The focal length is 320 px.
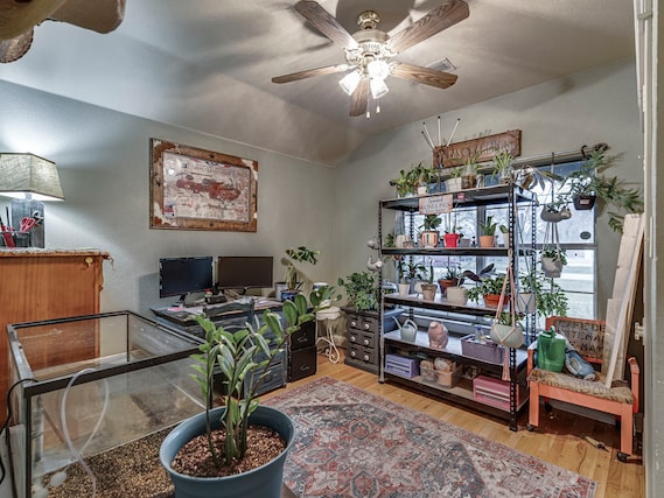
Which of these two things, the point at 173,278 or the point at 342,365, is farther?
the point at 342,365

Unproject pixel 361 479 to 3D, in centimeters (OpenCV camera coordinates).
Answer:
(17, 132, 184)

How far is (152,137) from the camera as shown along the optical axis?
2.83 m

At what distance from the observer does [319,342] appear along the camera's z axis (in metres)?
4.22

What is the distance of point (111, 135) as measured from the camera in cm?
259

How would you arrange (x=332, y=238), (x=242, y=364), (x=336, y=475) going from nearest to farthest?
(x=242, y=364), (x=336, y=475), (x=332, y=238)

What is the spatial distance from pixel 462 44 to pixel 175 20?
195 cm

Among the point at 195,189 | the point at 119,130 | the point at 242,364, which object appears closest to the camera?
the point at 242,364

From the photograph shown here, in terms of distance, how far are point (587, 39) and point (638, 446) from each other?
272 centimetres

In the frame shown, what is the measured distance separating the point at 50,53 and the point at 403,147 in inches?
124

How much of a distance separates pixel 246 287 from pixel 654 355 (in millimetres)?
3100

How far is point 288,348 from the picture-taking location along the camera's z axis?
10.3 ft

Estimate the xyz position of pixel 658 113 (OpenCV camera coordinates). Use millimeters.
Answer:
(522, -217, 522)

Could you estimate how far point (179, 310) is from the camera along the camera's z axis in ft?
8.82

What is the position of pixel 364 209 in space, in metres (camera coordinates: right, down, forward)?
(0.42, -0.51, 4.16)

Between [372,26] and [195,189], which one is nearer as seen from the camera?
[372,26]

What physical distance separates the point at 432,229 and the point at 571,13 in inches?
68.1

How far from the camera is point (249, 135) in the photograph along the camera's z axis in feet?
11.2

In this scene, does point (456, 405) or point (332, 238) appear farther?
point (332, 238)

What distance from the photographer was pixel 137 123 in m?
2.74

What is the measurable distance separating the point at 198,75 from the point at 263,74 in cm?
52

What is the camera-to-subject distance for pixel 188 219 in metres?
3.07

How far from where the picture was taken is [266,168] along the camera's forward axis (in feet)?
12.3
